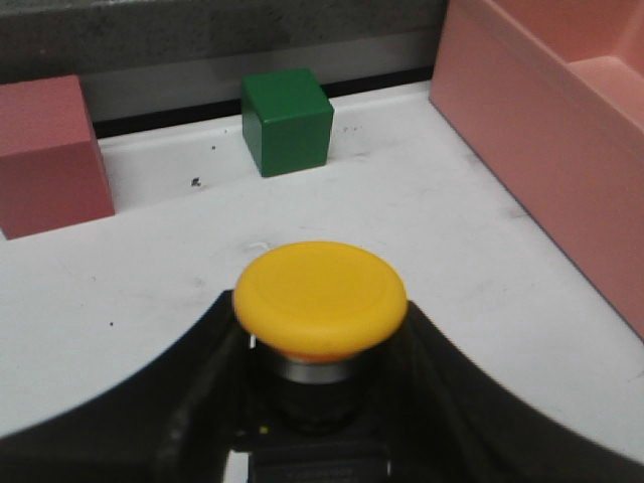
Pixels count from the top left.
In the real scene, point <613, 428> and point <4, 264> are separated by 335mm, point to point.
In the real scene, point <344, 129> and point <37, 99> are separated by 205mm, point to point.
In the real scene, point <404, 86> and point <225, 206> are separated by 199mm, point to point.
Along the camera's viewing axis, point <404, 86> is 424mm out.
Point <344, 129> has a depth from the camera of 383mm.
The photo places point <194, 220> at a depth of 311mm.
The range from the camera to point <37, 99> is 277mm.
